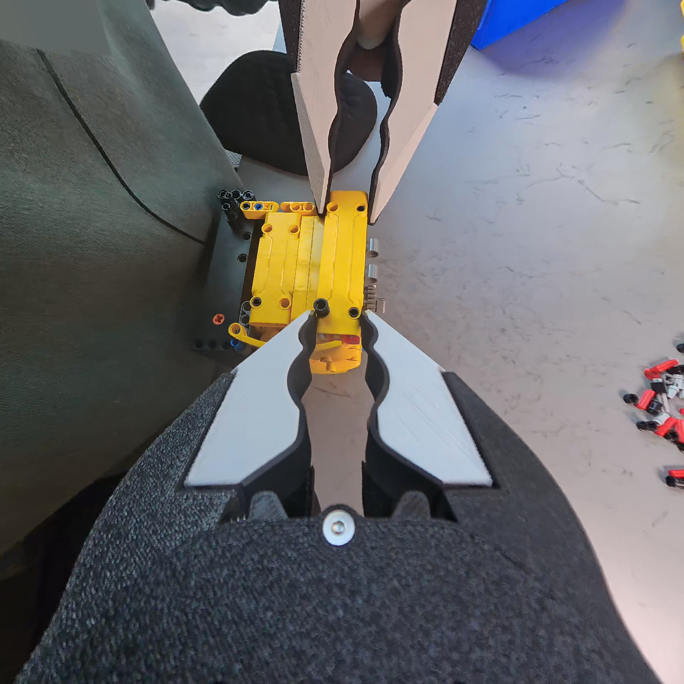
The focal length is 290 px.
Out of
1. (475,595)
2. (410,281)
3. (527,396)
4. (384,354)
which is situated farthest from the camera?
(410,281)

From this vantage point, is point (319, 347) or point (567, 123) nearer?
point (319, 347)

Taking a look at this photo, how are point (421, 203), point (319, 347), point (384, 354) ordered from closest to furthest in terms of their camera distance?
point (384, 354) < point (319, 347) < point (421, 203)

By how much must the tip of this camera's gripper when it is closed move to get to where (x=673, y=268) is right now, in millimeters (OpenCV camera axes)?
(269, -45, 80)

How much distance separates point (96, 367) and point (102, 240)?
56 millimetres

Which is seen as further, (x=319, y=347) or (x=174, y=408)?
(x=174, y=408)

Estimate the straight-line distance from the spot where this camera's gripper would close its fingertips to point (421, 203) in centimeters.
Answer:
17.8

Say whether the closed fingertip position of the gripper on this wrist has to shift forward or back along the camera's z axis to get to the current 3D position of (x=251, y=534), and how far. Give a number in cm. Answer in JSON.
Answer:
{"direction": "back", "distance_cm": 10.2}

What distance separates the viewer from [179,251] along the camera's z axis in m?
0.166

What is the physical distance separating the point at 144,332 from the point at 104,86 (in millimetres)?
111

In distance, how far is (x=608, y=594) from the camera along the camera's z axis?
4.7 centimetres

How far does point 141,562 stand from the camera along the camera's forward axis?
5.0 cm

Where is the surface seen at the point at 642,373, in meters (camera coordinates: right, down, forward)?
(0.222, 0.023, 0.212)

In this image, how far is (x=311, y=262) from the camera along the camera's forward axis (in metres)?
0.164

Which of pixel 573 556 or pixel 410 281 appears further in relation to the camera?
pixel 410 281

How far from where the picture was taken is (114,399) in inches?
5.28

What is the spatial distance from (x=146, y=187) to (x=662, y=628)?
1.258ft

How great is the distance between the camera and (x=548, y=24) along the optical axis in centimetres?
32.1

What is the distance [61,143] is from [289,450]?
14.9 cm

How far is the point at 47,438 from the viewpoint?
4.32 inches

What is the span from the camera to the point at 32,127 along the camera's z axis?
10.5 cm

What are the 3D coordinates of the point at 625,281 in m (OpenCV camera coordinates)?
(0.229, -0.049, 0.233)

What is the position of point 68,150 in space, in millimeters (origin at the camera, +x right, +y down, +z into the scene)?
(-109, -76, 114)

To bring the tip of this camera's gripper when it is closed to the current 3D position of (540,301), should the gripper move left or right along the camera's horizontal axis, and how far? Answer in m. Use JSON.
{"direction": "right", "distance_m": 0.161}

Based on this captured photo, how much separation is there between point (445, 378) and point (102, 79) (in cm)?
19.4

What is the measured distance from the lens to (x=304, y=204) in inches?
6.94

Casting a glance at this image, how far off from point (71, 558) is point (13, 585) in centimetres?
5.8
